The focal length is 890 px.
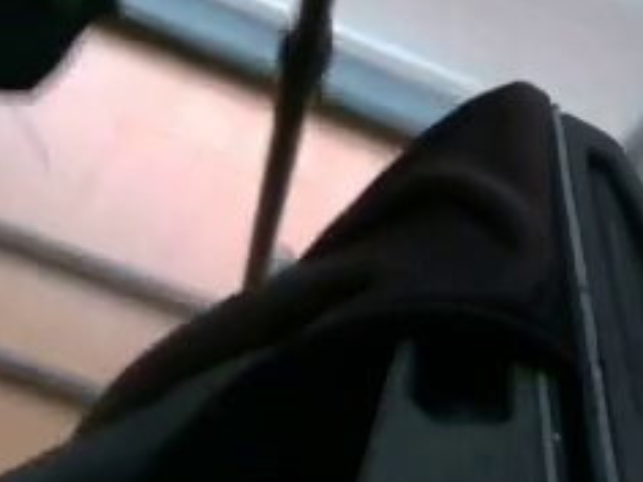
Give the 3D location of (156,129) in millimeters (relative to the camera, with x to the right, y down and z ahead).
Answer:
(-248, -178, 1455)

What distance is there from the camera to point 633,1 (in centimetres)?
127.4

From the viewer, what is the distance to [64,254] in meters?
1.366

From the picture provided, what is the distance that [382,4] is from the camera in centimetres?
150.3

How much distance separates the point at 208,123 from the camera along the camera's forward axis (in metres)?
1.473

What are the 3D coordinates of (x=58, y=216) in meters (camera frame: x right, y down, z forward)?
(-0.373, -0.038, 1.386)

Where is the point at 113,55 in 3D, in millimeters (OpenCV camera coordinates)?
(-323, -300, 1487)

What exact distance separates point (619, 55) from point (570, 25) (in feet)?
0.320

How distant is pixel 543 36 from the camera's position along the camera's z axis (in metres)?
1.417

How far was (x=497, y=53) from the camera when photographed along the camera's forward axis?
4.920ft

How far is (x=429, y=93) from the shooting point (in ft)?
4.999

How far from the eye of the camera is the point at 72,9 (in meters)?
0.774

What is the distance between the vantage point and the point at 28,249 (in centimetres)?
136.1
